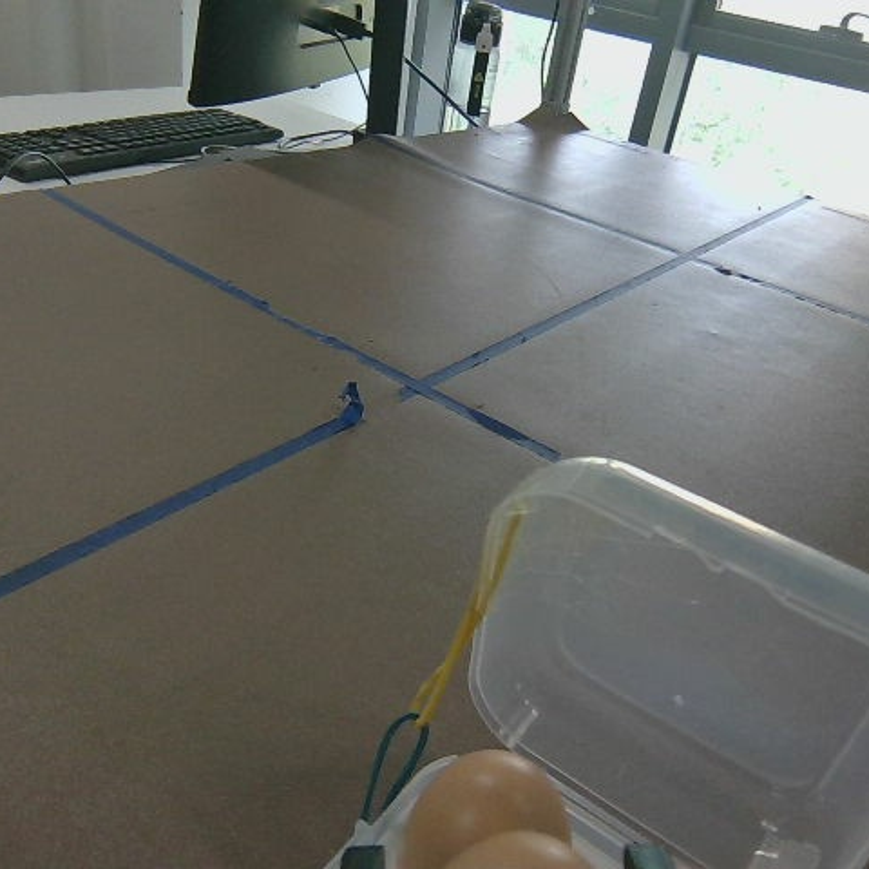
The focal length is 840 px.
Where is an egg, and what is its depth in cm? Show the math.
Pixel: (491, 792)
Opposite edges: (408, 820), (555, 790)
Span in pixels = √((555 − 408)² + (820 − 790)²) = 150 px
Real span ≈ 3.7 cm
Distance from the camera = focal length × real span / span in pixels = 840 × 3.7 / 150 = 20.7 cm
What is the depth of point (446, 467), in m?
0.432
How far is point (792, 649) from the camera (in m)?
0.186
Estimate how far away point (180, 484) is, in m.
0.387
